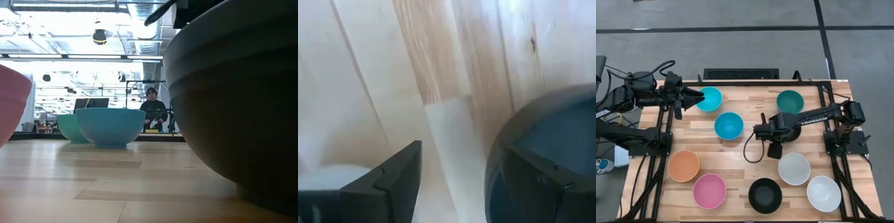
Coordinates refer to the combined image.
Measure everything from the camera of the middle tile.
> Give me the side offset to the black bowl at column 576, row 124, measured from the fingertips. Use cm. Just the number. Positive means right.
+11.1
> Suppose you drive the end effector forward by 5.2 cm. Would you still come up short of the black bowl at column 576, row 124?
Yes.
